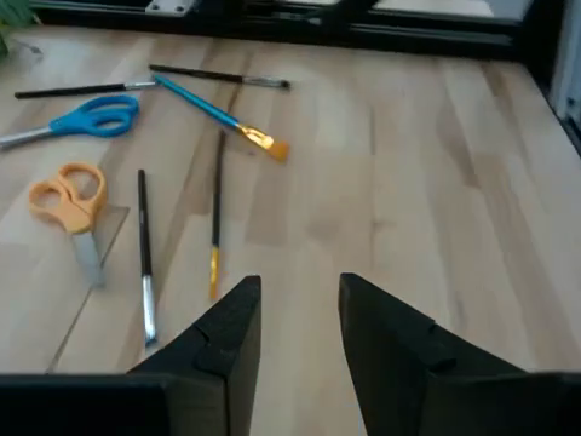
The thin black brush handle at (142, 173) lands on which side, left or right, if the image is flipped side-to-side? Right.
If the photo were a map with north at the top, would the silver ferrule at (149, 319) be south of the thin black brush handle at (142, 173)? Yes.
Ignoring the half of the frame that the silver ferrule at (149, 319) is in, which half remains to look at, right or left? Right.
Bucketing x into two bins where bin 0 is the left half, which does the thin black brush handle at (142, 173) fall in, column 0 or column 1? Column 0.
